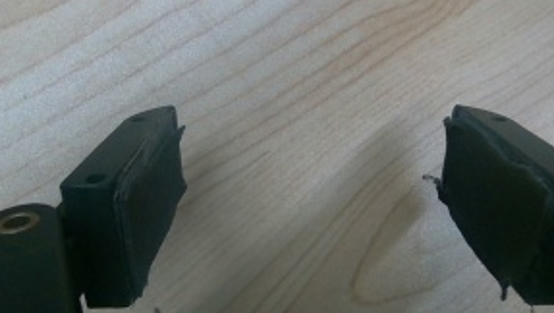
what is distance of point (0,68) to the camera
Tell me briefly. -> The distance between the lens and point (0,68) is 11.5 cm.
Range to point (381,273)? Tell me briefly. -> Point (381,273) is at a depth of 11.3 cm.
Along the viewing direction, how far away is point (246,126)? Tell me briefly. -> Point (246,126) lies at roughly 11.6 cm from the camera.
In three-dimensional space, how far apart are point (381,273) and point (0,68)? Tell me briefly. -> A straight line from point (381,273) to point (0,68) would be 11.8 cm long.
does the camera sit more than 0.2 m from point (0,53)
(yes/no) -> no
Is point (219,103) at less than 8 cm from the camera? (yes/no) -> no
